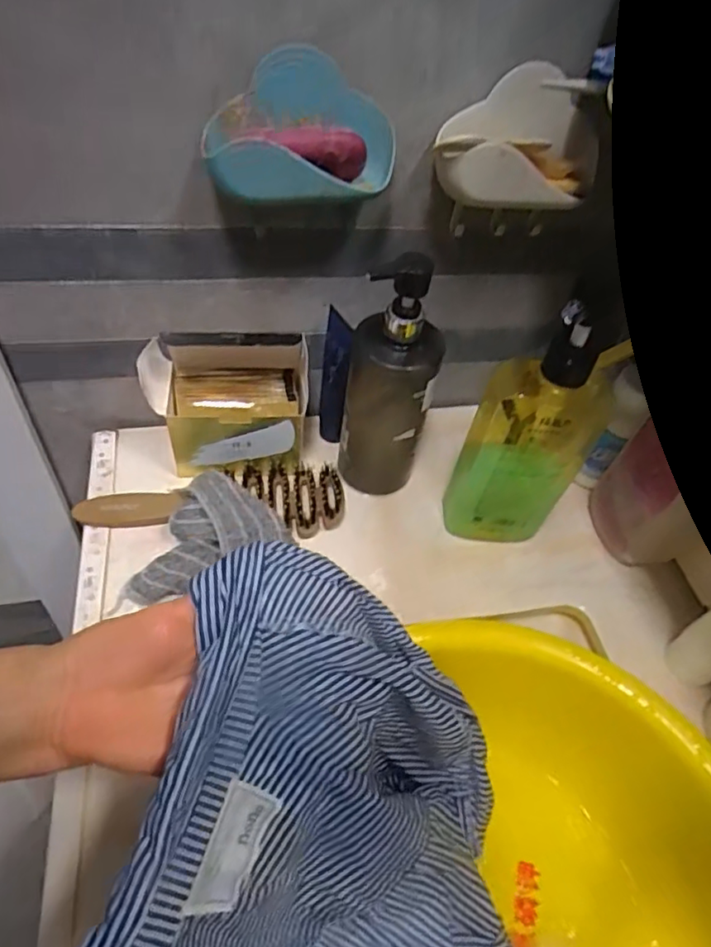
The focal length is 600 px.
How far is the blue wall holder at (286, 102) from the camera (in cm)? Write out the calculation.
Edges: (202, 134), (395, 135)
True size ≈ 12.0 cm
Size in the image = √((395 - 202)² + (135 - 134)²) = 193 px
Distance = focal length · true size / size in the image = 600 · 12.0 / 193 = 37.3 cm
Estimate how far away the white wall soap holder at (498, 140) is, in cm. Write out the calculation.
Edges: (433, 144), (598, 144)
True size ≈ 11.1 cm
Size in the image = 598 - 433 = 165 px
Distance = focal length · true size / size in the image = 600 · 11.1 / 165 = 40.4 cm
